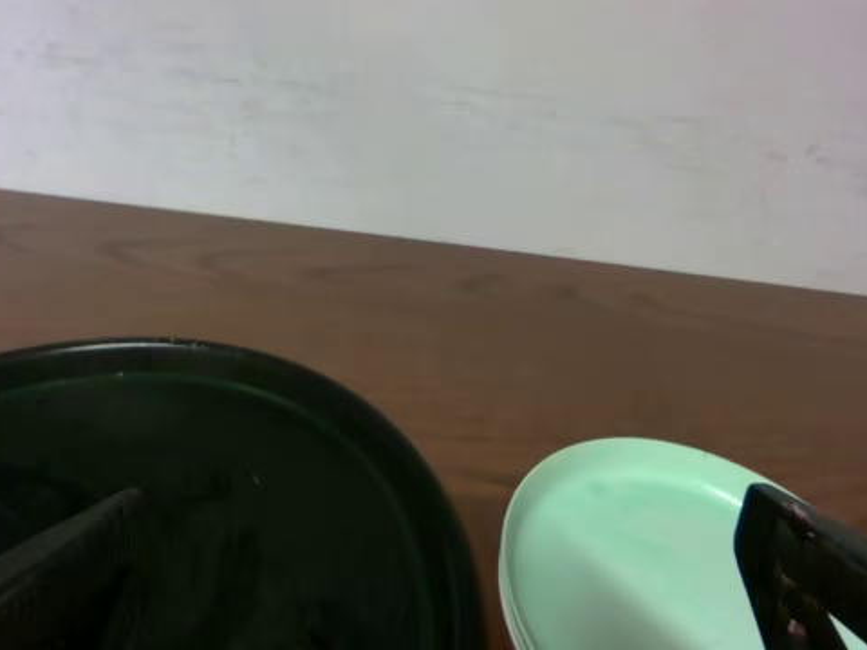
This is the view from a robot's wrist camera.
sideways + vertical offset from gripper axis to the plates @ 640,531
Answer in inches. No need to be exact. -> right by 4 inches and down by 6 inches
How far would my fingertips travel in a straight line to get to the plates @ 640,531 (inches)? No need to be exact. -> roughly 10 inches
